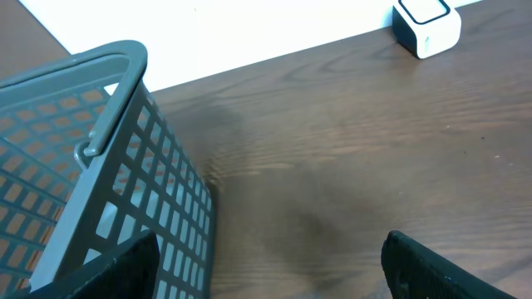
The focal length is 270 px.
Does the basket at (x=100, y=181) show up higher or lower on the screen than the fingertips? higher
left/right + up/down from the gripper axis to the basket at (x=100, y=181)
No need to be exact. left: 11 cm, down: 3 cm
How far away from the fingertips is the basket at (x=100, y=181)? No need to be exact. 14 cm
